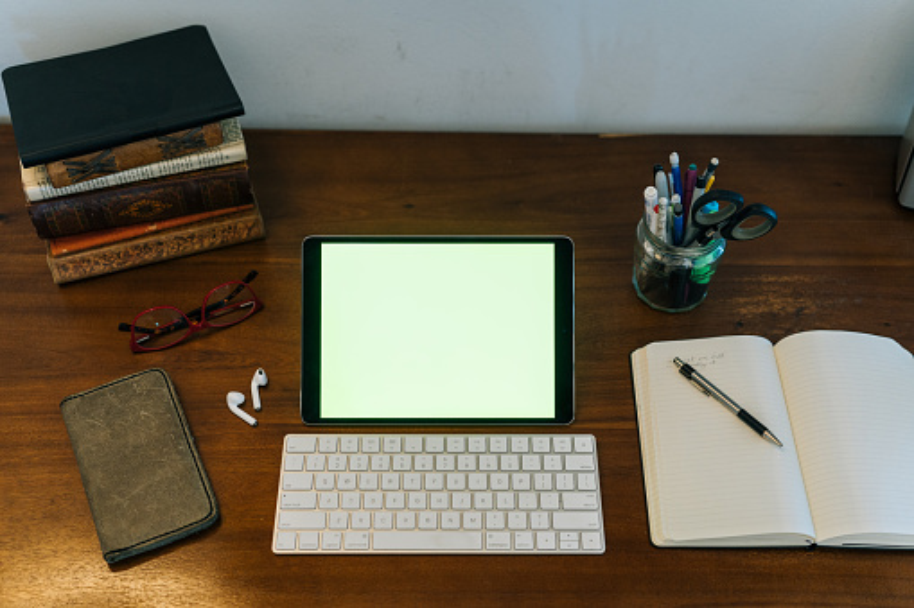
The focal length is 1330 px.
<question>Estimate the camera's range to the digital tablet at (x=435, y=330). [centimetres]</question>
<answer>Roughly 123.0 cm.</answer>
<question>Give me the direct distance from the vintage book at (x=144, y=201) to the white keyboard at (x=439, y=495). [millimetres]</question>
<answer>Roughly 396 mm.</answer>
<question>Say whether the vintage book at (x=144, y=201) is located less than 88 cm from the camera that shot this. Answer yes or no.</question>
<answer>No.</answer>
